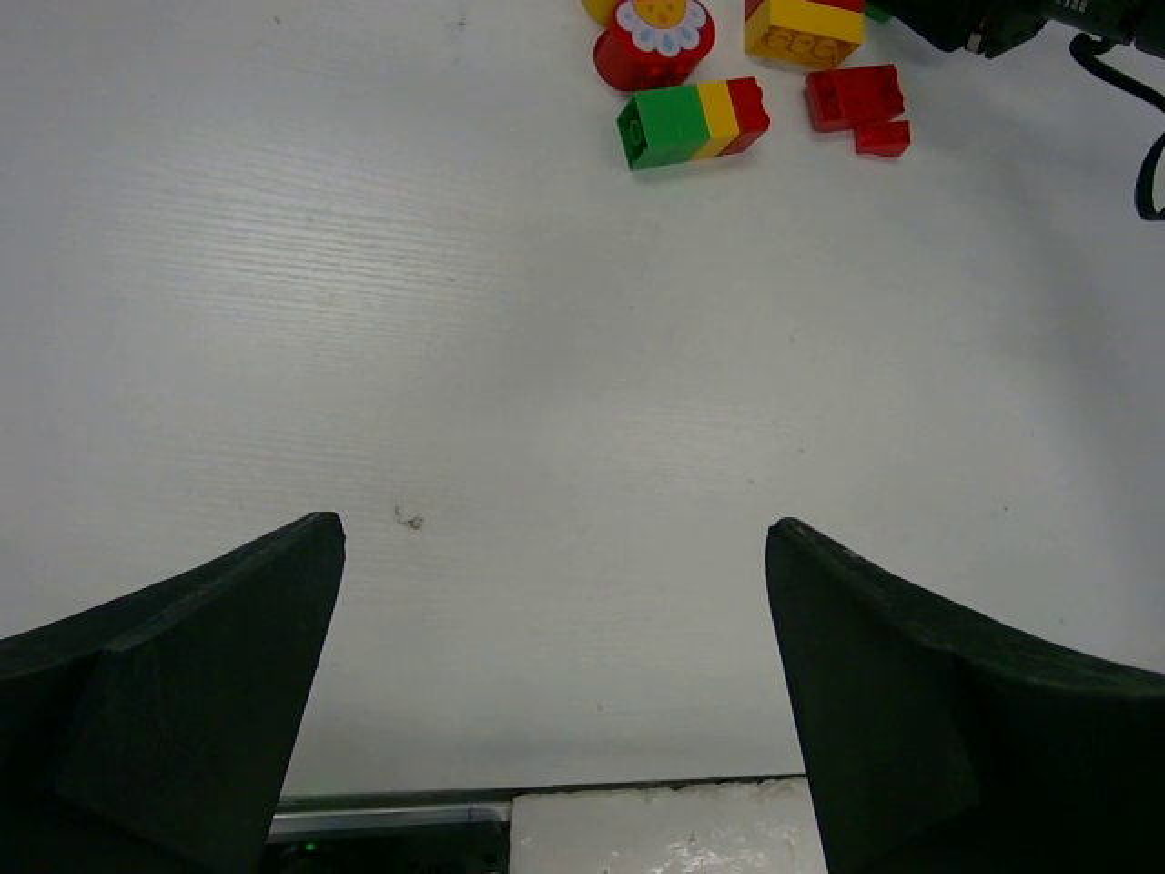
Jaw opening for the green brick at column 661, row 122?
4.8cm
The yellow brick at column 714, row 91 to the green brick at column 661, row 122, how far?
3.9cm
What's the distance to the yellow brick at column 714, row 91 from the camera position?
39.3cm
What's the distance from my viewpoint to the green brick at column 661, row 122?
38.3cm
